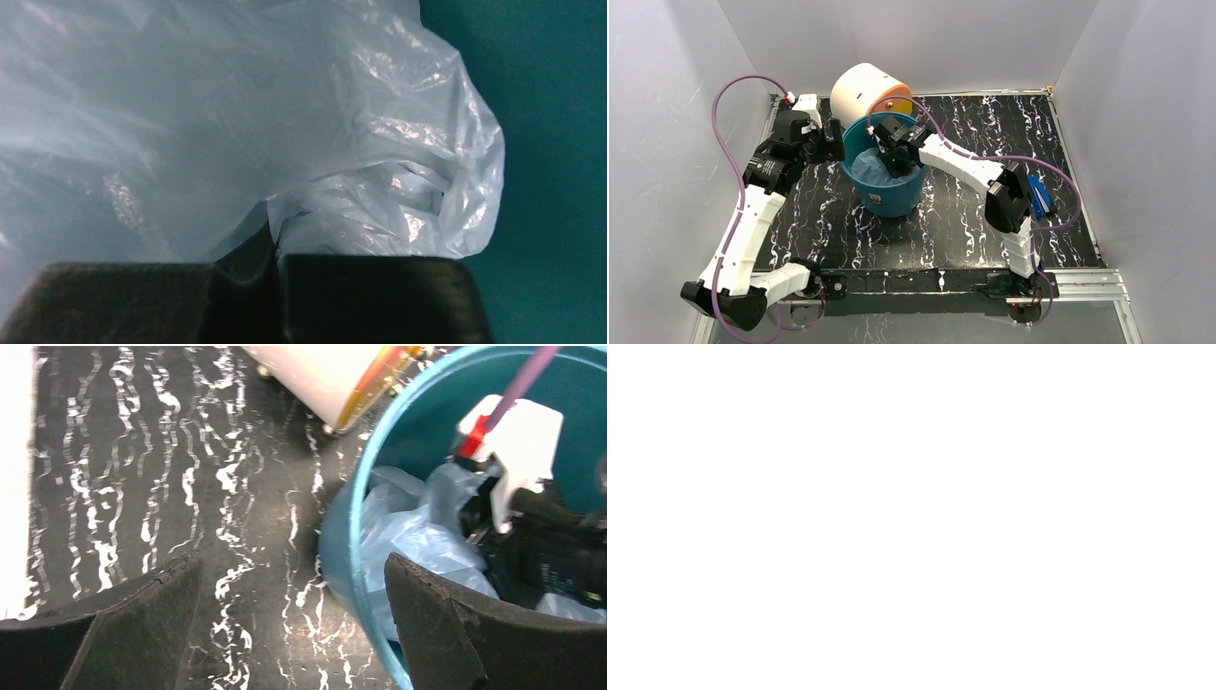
* **camera-to-bag at (x=215, y=129) distance (cm):** 19
* **left or right from the jaws to the bag at (x=215, y=129):** left
